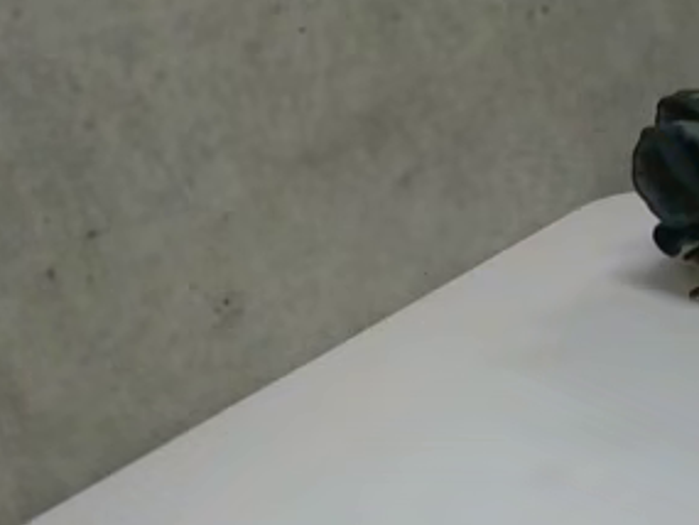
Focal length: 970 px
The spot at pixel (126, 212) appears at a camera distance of 74.8 cm.
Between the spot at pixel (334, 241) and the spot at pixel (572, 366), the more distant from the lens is the spot at pixel (334, 241).
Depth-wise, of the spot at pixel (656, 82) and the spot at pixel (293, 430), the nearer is the spot at pixel (293, 430).
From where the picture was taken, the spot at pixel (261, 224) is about 80.7 cm away.
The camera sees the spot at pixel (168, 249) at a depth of 76.7 cm.
